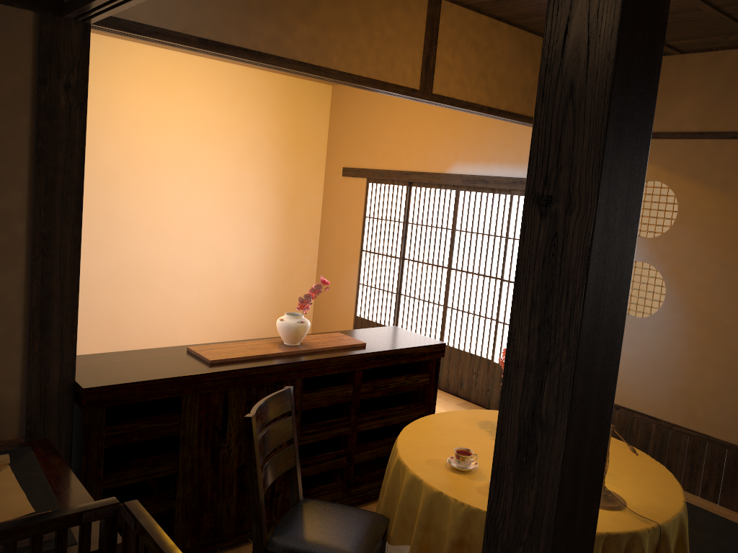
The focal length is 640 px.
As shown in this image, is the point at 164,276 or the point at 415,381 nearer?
the point at 415,381

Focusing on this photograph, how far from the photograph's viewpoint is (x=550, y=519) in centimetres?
80

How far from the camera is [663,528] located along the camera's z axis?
2.51 m

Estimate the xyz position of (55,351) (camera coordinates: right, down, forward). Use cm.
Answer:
(-129, 38, 263)

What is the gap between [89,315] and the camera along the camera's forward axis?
6.17m

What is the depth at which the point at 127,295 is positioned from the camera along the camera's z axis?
6.38 m

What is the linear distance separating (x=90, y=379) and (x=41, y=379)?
0.19 m

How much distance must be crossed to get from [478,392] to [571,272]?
5373 mm

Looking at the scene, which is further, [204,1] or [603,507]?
[204,1]

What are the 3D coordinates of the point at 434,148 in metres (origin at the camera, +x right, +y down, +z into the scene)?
(0.65, -1.08, 6.32)

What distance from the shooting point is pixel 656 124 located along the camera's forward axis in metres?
4.63

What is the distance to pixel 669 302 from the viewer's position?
15.0 ft

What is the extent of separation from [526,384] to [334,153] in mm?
6901

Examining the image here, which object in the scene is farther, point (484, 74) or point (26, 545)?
point (484, 74)

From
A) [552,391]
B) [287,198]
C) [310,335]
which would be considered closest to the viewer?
[552,391]

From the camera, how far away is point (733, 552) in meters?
3.69

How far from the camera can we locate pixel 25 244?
2518mm

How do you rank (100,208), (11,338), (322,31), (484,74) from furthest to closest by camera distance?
(100,208) > (484,74) > (322,31) > (11,338)

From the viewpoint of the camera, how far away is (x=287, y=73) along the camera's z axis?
7066 mm

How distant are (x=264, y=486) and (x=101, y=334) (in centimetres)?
423

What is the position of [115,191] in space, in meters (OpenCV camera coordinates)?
(-2.44, -0.64, 6.16)

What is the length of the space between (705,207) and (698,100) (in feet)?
2.45

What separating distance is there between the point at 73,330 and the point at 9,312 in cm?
25
